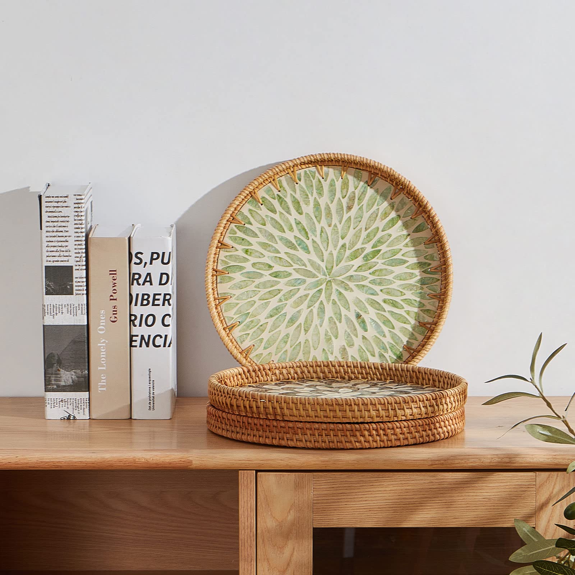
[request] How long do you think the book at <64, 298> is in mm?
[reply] 277
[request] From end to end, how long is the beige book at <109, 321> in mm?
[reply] 231
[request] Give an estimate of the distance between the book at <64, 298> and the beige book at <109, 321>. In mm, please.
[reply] 59
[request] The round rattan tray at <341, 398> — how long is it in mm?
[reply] 294
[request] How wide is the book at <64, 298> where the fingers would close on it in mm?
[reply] 50
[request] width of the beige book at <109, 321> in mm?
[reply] 50
